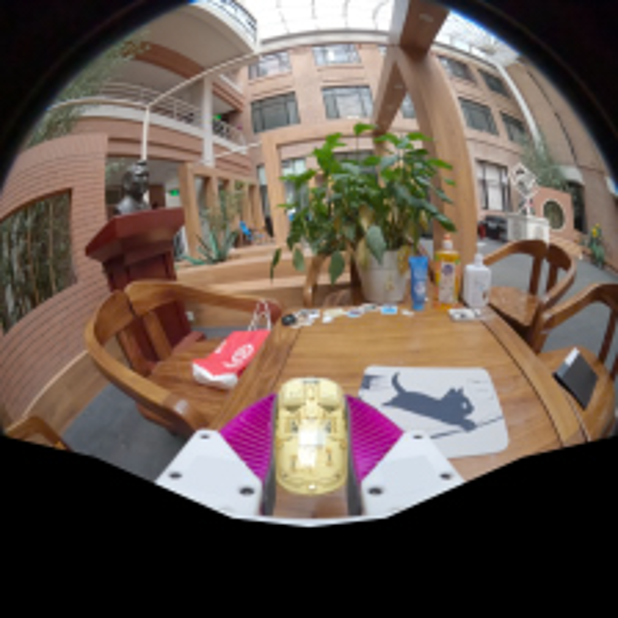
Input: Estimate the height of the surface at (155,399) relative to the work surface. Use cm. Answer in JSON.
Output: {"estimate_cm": 0.0}
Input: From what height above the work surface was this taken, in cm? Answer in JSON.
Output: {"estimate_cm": 29.0}
